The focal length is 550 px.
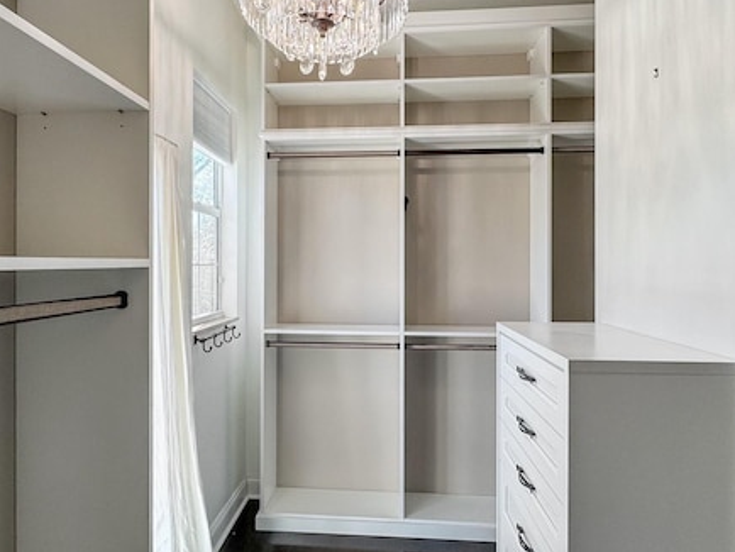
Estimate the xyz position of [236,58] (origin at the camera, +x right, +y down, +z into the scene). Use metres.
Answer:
(-0.77, -1.27, 3.18)

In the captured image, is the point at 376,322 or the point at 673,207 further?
the point at 376,322

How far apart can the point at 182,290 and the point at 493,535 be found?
201 centimetres

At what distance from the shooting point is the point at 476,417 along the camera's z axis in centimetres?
323

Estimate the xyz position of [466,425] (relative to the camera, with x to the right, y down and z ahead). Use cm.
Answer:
(57, 87, 323)

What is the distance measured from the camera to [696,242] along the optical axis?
142 centimetres

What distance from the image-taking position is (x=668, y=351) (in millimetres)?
1383

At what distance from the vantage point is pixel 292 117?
3288 mm

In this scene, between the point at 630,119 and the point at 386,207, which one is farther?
the point at 386,207

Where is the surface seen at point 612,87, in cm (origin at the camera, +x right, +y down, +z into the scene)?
(88, -68, 202)

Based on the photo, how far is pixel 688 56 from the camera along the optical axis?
1.47 metres

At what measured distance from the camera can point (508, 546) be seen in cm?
187

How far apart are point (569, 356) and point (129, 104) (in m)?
1.17

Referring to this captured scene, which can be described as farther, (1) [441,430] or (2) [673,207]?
(1) [441,430]

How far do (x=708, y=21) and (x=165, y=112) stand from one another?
1838 millimetres

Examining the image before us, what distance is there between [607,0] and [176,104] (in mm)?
1733

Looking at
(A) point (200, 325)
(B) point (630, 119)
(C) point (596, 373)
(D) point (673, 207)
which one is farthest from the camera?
(A) point (200, 325)

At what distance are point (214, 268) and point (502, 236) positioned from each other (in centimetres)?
166

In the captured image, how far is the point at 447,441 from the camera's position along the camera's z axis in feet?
10.6

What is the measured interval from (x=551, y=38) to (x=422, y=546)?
8.84 ft

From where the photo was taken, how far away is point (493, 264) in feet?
10.6

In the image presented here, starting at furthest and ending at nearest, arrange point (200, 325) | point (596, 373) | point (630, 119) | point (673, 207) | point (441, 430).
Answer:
point (441, 430) > point (200, 325) > point (630, 119) > point (673, 207) > point (596, 373)

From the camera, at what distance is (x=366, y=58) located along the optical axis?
3237 mm
